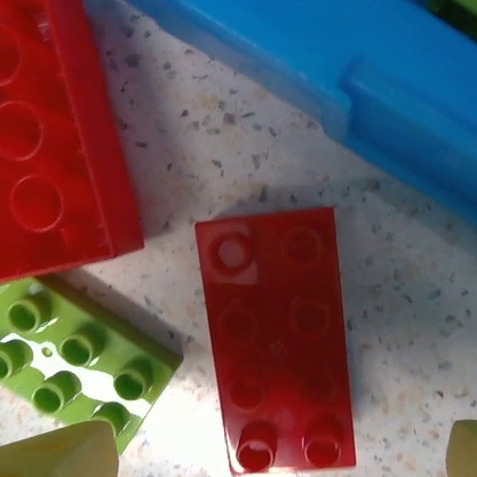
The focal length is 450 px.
Q: in the gripper frame, how should the end effector translate to align with the green brick at (37, 338), in m? Just the number. Positive means right and up.

[-0.064, +0.006]

How far are the fingers' ends from the long red lego at (268, 265), in m? Just the number.

0.038

From the wrist camera, does the blue tray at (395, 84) show up left or right of the gripper?

right

What advance is still needed to bring the fingertips level with the green brick at (37, 338), in m? Just the number.

0.030

